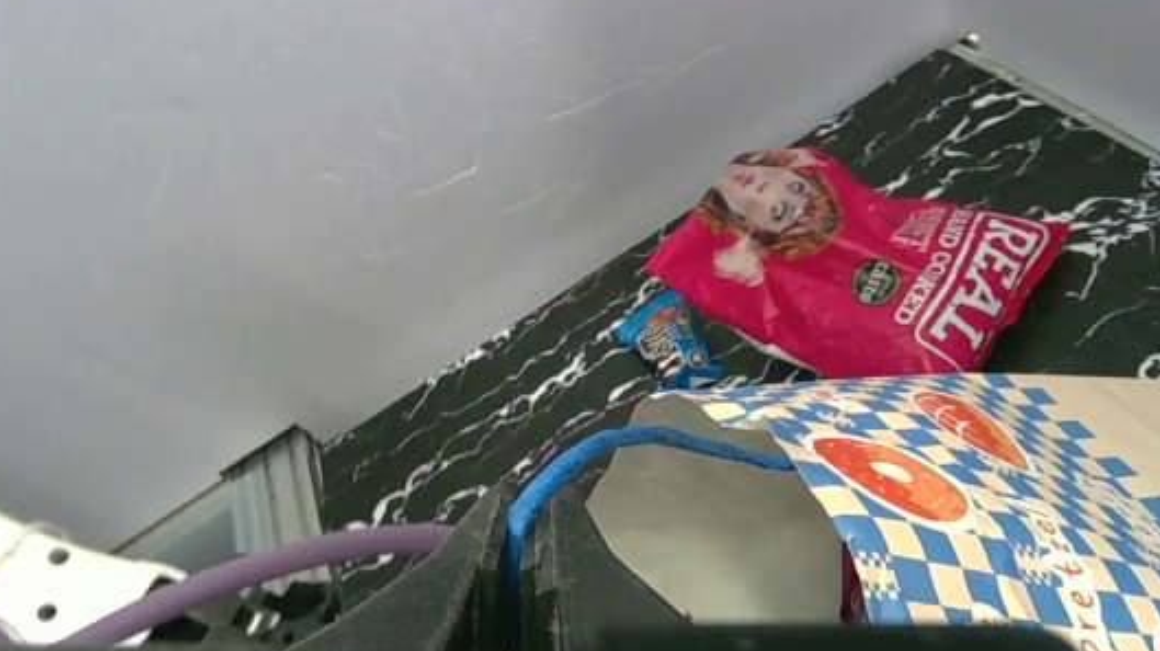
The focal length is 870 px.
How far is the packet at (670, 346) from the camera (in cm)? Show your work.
Actual size ≈ 4.7 cm
Endpoints: (644, 361), (698, 331)
Size in the image = √((698 − 644)² + (361 − 331)²) = 62 px
Distance = focal length × actual size ÷ size in the image = 870 × 4.7 ÷ 62 = 66.0 cm
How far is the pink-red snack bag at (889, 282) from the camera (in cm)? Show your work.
Actual size ≈ 22.7 cm
Endpoints: (686, 224), (1014, 319)
Size in the image = √((1014 − 686)² + (319 − 224)²) = 341 px
Distance = focal length × actual size ÷ size in the image = 870 × 22.7 ÷ 341 = 57.9 cm
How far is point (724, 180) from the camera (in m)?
0.621
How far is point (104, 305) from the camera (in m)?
0.710
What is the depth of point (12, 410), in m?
0.744
